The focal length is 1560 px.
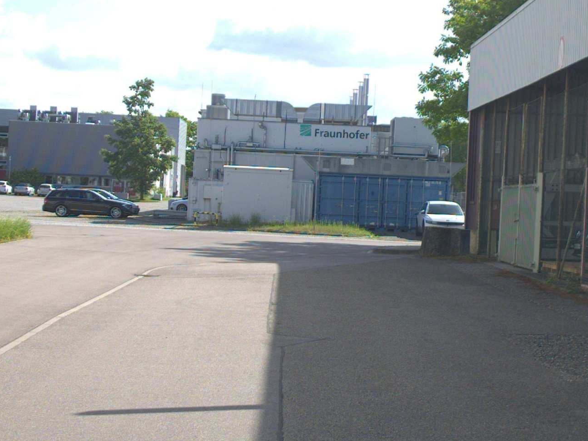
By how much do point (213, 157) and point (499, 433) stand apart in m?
66.7

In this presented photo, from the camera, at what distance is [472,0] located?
5245 cm

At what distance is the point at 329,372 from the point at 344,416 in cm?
279

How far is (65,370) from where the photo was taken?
13732 millimetres

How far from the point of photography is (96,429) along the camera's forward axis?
33.9 feet

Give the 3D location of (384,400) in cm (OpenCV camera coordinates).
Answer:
(69, 136, 1194)

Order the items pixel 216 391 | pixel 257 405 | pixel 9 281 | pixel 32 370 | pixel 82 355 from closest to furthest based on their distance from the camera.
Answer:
pixel 257 405 < pixel 216 391 < pixel 32 370 < pixel 82 355 < pixel 9 281

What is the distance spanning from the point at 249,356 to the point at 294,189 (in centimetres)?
5531

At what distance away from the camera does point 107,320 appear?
738 inches

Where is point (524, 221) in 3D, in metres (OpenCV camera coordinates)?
(5.27, 0.03, 35.84)

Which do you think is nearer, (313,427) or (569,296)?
(313,427)

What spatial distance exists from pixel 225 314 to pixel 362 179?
2016 inches

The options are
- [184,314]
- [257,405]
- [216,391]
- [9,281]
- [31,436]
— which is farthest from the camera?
[9,281]

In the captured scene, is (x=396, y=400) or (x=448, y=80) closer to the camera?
(x=396, y=400)

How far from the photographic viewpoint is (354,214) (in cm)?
7084

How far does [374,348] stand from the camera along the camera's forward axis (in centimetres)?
1594

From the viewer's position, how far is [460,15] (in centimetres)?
5223

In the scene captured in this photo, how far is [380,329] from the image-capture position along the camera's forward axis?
18.2 metres

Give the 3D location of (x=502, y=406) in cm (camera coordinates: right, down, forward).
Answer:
(156, 139, 1174)

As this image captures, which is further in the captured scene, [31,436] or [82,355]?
[82,355]

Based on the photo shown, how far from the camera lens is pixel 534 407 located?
38.5 ft

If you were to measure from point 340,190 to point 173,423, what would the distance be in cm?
6048

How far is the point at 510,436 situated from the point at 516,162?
3254 centimetres
